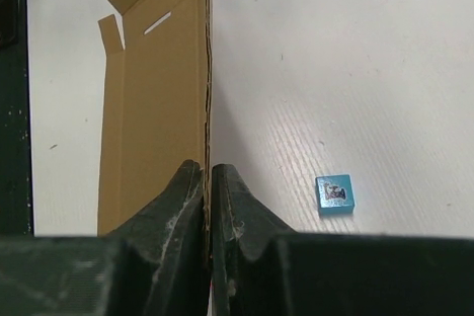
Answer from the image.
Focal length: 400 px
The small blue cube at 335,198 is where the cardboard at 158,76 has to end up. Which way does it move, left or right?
right
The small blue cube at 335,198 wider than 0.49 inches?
yes
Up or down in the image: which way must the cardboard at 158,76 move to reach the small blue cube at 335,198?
down
